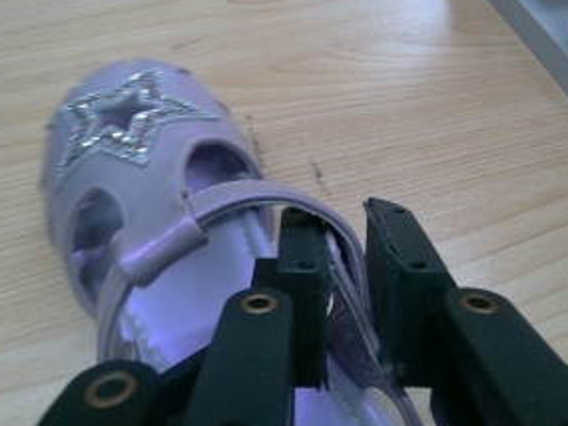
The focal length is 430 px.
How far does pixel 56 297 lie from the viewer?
151mm

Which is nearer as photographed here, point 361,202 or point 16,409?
point 16,409

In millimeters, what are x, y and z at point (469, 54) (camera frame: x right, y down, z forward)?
(88, -76, 202)

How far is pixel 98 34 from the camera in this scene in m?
0.217

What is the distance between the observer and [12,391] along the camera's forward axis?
0.137 meters

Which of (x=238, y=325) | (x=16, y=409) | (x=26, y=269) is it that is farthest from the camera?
(x=26, y=269)

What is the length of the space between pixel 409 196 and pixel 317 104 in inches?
2.30

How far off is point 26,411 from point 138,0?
0.196m

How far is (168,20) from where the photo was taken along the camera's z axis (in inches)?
8.66

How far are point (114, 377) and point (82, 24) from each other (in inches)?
8.44

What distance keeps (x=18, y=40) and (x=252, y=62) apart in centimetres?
11.7

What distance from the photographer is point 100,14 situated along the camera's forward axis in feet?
0.734

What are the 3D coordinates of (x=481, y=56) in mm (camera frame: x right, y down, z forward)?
(94, -75, 201)

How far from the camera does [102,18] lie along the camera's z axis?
0.730ft

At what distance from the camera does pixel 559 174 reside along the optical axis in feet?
0.552

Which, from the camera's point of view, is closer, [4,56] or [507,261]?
[507,261]

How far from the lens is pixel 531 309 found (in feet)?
0.468
